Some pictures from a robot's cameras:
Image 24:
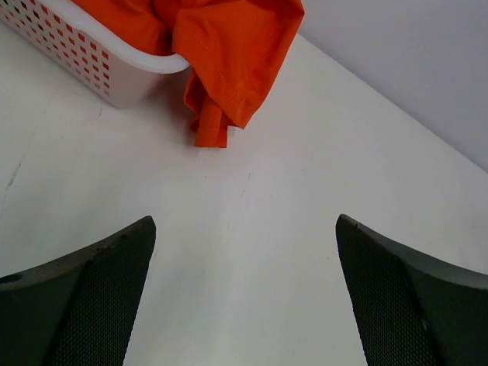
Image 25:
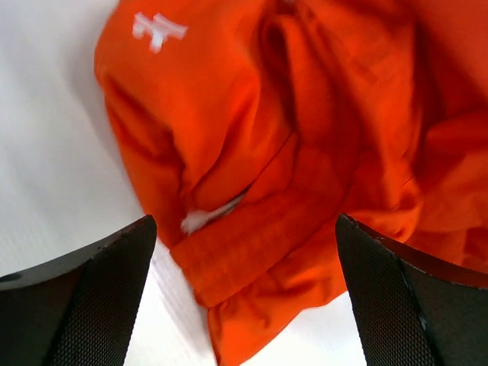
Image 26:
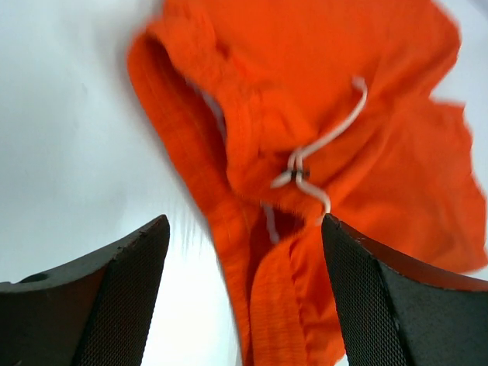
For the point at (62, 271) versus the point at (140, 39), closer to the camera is the point at (62, 271).
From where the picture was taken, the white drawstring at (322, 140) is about 0.301 m away.
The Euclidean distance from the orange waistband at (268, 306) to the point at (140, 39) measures 0.230 m.
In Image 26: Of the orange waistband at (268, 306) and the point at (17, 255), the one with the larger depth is the orange waistband at (268, 306).
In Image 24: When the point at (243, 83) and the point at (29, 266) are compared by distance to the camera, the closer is the point at (29, 266).
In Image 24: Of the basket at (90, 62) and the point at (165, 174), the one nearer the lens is the basket at (90, 62).
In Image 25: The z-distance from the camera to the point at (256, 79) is 0.211 m.
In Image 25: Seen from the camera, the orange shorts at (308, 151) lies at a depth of 0.229 m.
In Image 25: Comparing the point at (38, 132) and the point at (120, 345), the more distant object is the point at (38, 132).
